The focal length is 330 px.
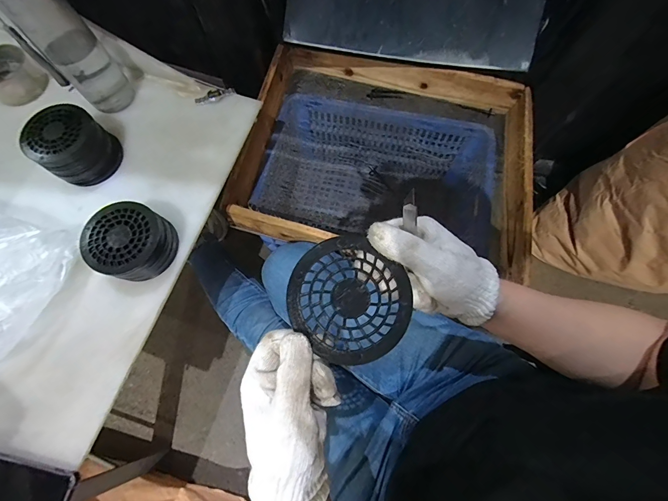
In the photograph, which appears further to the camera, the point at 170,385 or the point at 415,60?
the point at 170,385

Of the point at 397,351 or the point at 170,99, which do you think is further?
the point at 170,99

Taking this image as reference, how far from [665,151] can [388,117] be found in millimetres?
475

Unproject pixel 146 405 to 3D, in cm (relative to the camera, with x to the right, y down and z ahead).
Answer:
(-42.9, 35.4, 75.2)

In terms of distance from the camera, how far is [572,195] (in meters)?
0.742

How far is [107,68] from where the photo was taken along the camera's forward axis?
50.1 centimetres

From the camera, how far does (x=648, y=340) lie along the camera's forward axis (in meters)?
0.302

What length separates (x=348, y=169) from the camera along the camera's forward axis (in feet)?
2.928

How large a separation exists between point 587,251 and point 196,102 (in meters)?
0.840

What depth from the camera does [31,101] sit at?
1.789 ft

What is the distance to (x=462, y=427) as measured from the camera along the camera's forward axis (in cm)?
33.0

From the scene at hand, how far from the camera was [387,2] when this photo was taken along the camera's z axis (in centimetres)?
63.1

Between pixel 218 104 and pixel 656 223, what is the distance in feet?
2.535

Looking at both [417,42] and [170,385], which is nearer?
[417,42]

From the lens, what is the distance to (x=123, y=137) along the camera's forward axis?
535mm

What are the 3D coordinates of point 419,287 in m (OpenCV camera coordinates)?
(0.073, 0.031, 0.282)

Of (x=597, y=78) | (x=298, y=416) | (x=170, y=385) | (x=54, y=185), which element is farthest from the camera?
(x=170, y=385)

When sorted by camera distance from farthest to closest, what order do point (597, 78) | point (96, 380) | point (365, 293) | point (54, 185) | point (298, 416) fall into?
point (597, 78) > point (54, 185) > point (96, 380) > point (365, 293) > point (298, 416)

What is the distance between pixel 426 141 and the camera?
0.753 meters

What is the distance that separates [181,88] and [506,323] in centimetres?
59.6

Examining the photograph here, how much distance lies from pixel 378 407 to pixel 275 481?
0.878 ft

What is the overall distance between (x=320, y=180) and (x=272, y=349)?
71.2 centimetres

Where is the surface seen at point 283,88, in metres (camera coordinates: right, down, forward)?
(-0.114, -0.362, 0.722)
